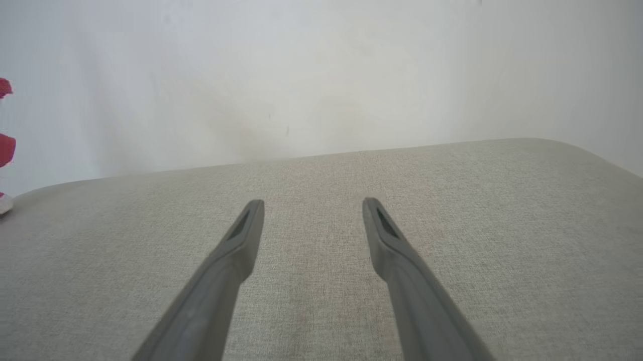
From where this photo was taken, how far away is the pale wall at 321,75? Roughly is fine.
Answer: 50 centimeters
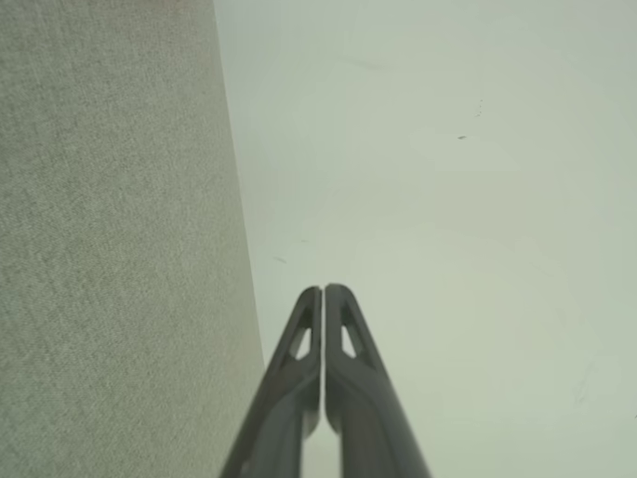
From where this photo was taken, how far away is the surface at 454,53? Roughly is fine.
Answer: 56 centimeters
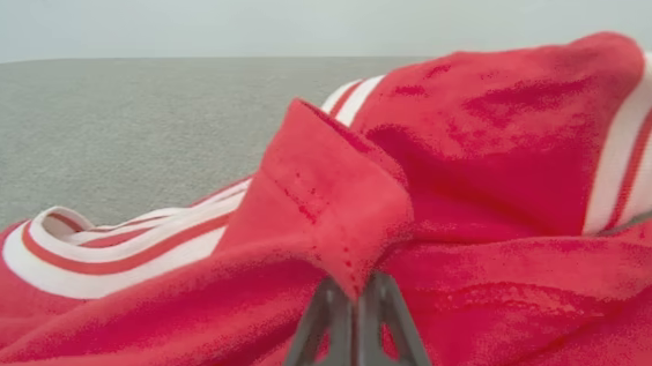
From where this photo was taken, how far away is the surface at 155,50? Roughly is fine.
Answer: 71 centimeters
